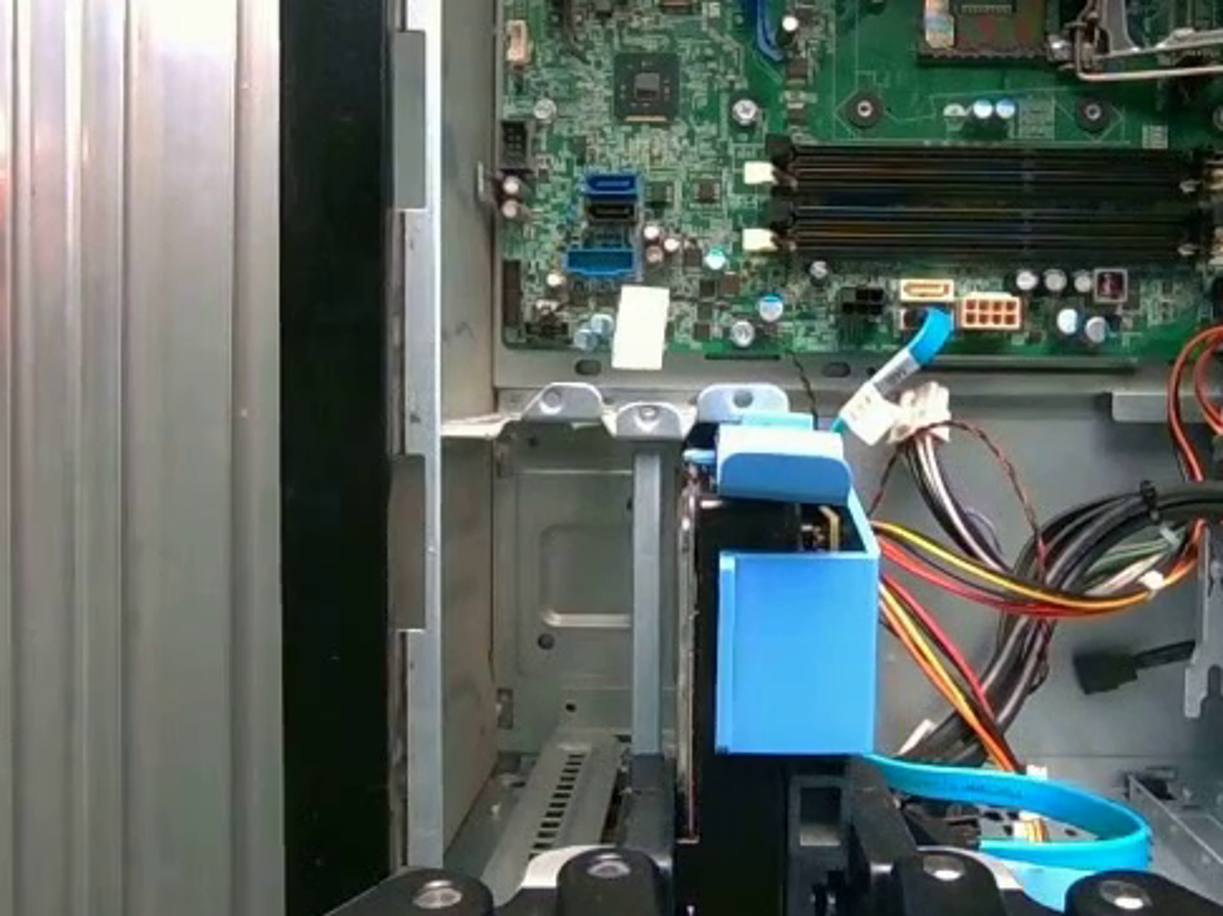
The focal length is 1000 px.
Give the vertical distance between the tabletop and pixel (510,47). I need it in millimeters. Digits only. 18
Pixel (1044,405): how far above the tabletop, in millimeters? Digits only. 0
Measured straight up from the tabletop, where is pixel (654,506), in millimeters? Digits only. 151
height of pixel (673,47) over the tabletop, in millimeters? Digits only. 15
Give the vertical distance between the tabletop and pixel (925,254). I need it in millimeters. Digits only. 17
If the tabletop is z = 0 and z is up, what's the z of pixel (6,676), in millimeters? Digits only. 0
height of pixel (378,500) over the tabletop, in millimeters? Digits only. 172
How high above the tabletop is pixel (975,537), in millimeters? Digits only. 32
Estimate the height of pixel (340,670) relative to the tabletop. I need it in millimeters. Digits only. 172
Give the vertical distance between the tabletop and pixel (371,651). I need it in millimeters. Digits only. 172
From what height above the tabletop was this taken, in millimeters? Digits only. 342
